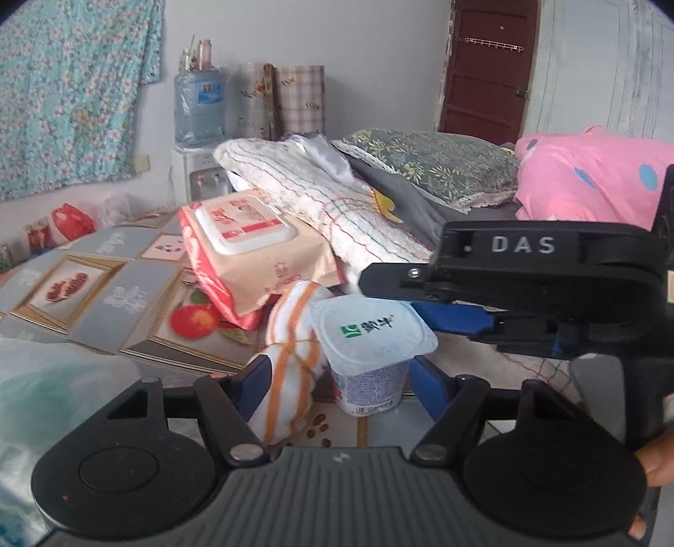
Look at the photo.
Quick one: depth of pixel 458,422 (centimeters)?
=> around 7.1 cm
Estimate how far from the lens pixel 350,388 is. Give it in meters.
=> around 0.174 m
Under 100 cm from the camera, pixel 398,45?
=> no
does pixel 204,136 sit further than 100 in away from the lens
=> no
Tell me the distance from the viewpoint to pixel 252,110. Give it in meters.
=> around 1.405 m
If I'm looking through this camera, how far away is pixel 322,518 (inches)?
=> around 1.7 in
